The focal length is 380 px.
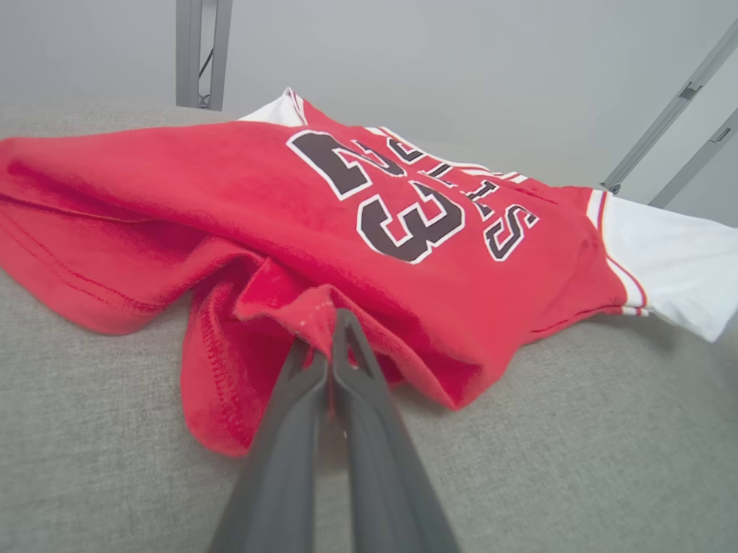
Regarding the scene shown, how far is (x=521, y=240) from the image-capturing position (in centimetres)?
23.8

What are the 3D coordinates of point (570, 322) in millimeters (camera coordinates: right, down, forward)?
(116, 27, 224)

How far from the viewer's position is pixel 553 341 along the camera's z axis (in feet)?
0.706

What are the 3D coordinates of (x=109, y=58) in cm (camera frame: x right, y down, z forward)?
(-34.4, -29.2, 47.5)

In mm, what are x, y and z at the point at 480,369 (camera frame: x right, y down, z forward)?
(44, 37, 152)

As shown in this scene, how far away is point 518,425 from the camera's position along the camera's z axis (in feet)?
0.556

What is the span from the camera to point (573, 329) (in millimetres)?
229

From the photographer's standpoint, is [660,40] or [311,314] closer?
[311,314]

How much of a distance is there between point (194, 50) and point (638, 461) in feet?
2.118

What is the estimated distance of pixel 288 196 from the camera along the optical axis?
16.6 cm

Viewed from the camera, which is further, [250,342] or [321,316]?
[250,342]

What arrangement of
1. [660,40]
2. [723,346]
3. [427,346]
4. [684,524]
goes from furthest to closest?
[660,40] → [723,346] → [684,524] → [427,346]

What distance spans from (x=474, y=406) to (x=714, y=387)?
19.1 cm

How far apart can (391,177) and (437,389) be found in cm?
11.7

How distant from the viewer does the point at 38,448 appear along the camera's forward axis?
0.104m

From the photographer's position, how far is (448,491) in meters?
0.139

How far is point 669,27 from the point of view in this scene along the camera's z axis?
2.561 feet

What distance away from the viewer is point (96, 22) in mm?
444

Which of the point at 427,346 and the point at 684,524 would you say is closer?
the point at 427,346

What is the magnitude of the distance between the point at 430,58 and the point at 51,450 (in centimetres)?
72.6

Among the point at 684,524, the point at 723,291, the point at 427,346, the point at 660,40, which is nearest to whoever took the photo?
the point at 427,346

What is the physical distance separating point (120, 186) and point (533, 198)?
0.837ft

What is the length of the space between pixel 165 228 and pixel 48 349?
2.62 inches
